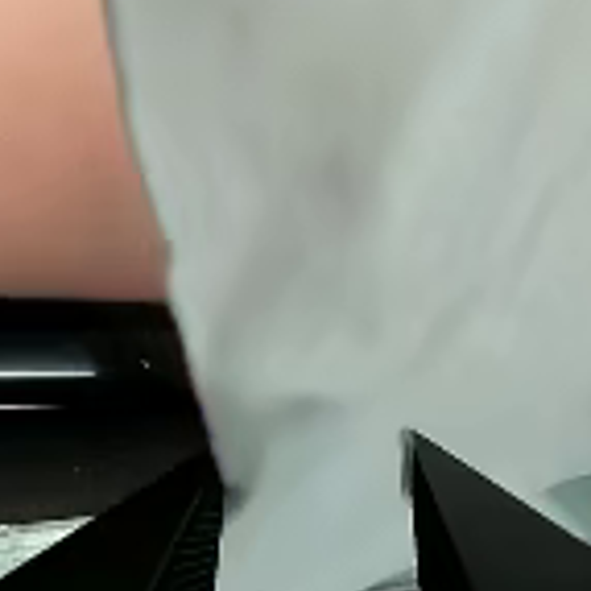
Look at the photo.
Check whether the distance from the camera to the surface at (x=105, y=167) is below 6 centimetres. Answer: no
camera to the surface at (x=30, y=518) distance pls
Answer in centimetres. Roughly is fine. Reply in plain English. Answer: The surface at (x=30, y=518) appears at a camera distance of 16 centimetres.
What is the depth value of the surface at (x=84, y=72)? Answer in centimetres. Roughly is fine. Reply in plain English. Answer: The depth of the surface at (x=84, y=72) is 12 centimetres.
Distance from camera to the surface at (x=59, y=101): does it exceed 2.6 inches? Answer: yes
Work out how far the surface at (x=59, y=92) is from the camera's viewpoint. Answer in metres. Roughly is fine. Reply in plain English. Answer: The surface at (x=59, y=92) has a depth from the camera of 0.12 metres.
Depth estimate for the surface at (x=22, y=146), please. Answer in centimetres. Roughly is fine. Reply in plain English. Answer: From the lens, the surface at (x=22, y=146) is about 12 centimetres away.
